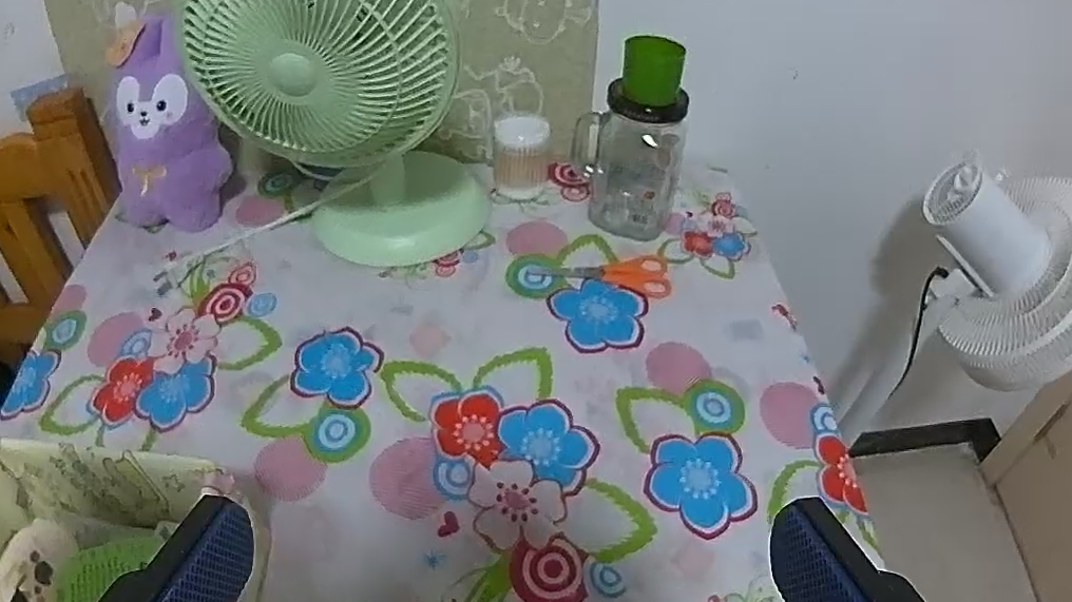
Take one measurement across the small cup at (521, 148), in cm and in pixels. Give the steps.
True size ~ 8.7 cm
Opposite edges: (521, 115), (521, 199)
Size in pixels = 199 - 115 = 84 px
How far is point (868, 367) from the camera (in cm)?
101.1
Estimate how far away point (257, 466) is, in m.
0.433
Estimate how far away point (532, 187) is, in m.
0.654
